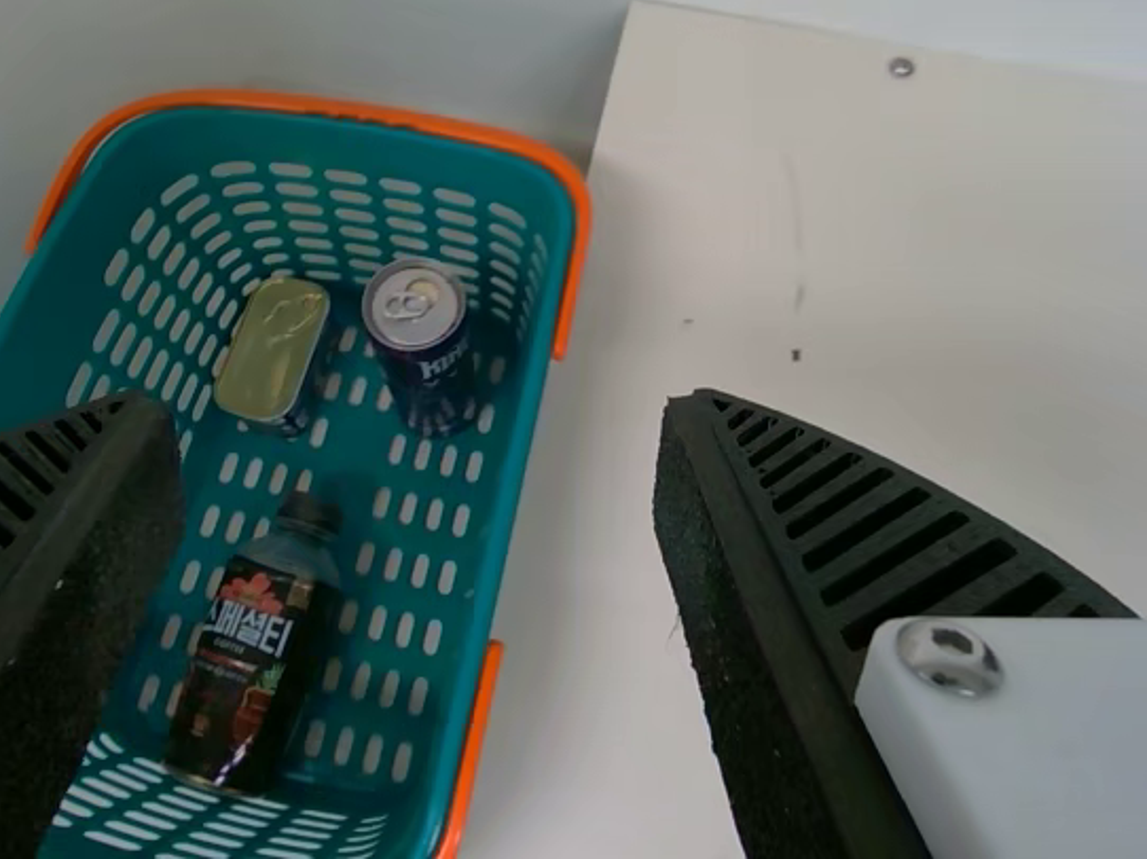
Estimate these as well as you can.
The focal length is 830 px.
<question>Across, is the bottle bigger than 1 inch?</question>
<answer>yes</answer>
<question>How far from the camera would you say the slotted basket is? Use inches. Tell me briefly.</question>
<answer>It's 20.0 inches away.</answer>
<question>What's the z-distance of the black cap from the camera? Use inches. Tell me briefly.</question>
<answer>Around 19.6 inches.</answer>
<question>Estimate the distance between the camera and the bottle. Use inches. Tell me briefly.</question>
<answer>It's about 18.1 inches away.</answer>
